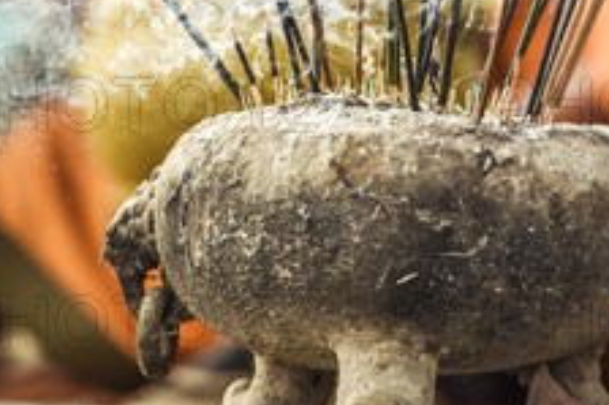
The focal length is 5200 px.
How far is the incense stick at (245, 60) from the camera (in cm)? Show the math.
Opposite edges: (234, 38), (255, 88)
Physical size ≈ 5.4 cm
Size in pixels = √((255 - 234)² + (88 - 38)²) = 54 px
Depth = focal length · physical size / size in pixels = 5200 · 5.4 / 54 = 520.0 cm
